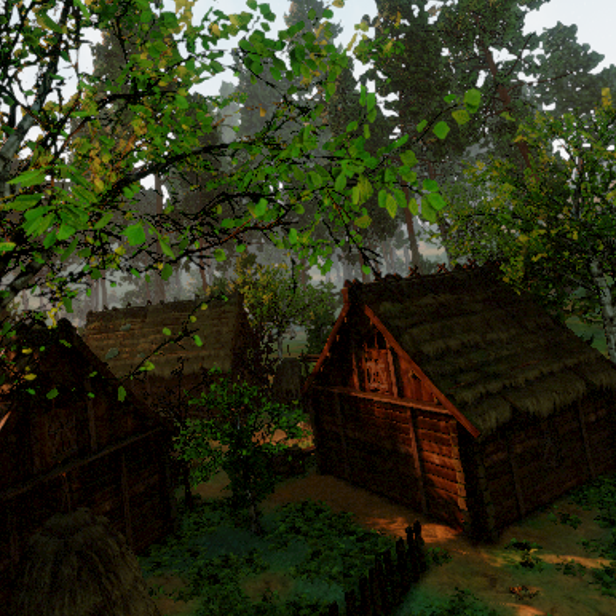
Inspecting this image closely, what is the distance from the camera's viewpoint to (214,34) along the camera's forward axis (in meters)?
5.91

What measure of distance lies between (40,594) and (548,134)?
24.4 metres

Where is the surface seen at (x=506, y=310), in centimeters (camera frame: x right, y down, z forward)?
(777, -11, 2173)

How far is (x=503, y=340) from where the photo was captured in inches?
800

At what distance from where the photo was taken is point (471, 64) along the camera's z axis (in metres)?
67.3

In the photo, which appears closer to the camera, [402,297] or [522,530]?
[522,530]

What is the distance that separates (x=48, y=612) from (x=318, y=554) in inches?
323

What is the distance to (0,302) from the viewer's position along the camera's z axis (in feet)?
27.4

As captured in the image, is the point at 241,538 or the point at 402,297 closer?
the point at 241,538

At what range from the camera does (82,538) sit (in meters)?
11.9

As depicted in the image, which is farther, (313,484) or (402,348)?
(313,484)

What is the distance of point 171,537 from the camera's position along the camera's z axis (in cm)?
1885

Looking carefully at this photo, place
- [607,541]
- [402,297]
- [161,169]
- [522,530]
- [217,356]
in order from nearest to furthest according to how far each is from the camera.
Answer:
[161,169]
[607,541]
[522,530]
[402,297]
[217,356]

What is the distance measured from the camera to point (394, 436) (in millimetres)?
19525

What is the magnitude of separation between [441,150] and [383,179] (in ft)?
205

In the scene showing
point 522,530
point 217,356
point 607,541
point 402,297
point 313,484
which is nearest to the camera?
point 607,541

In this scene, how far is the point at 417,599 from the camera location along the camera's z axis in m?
14.6

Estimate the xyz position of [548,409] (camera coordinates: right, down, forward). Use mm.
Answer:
(7786, 3136, 18713)

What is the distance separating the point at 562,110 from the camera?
3058 inches

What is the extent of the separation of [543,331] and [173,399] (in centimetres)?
2390

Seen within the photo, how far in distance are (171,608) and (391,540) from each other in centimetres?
699

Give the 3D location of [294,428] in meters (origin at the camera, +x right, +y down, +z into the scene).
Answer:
(-0.61, 4.11, 19.01)

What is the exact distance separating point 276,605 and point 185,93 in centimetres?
1380
